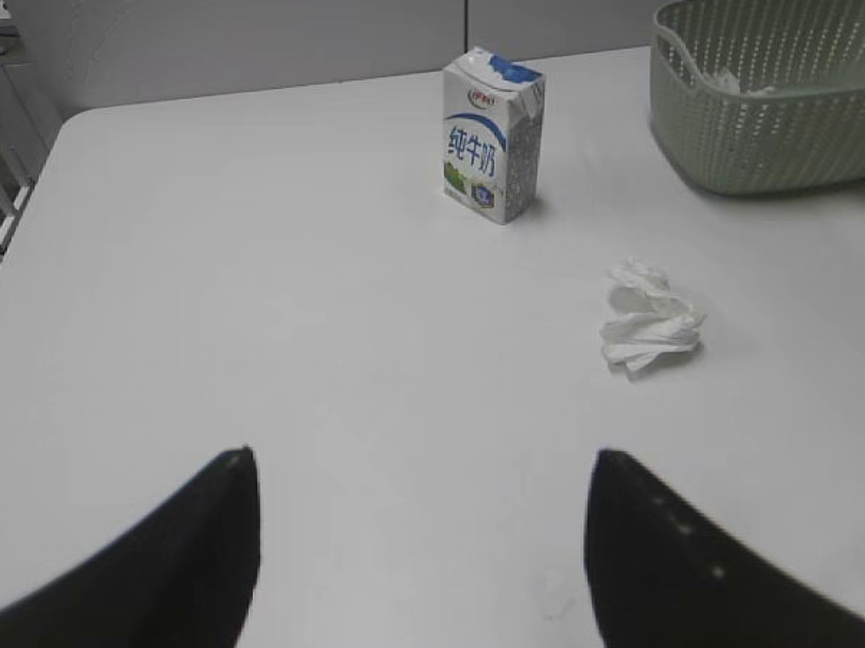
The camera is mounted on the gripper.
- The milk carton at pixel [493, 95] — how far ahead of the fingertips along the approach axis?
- 37 centimetres
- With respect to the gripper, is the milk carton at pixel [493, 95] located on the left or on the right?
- right
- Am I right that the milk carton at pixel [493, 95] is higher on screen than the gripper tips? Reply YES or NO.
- YES
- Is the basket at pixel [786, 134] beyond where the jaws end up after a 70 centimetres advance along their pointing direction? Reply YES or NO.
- NO
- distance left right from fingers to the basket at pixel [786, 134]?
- 24 centimetres right
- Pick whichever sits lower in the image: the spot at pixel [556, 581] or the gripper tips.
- the spot at pixel [556, 581]
